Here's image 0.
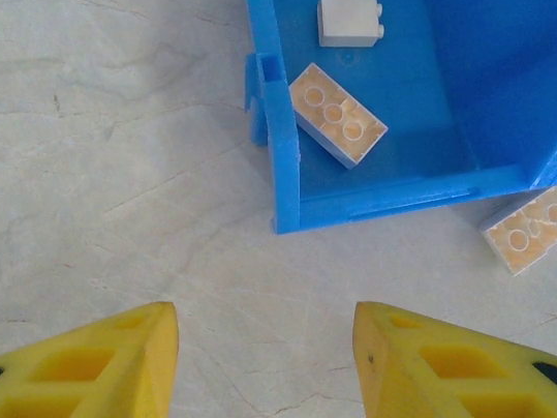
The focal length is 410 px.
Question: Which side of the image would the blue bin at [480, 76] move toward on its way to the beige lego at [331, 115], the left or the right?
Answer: Left.

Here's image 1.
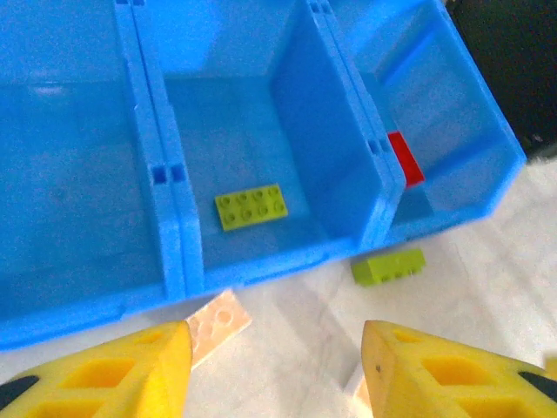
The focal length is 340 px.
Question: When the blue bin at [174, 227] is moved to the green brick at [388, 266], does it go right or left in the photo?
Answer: Right.

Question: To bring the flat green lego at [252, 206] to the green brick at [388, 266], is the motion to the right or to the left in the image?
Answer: Right.

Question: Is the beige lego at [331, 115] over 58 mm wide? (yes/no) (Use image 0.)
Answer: No.

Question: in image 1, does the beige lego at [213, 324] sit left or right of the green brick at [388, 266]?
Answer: Left.

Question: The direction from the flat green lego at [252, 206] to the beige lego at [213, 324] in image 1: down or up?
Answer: Down.

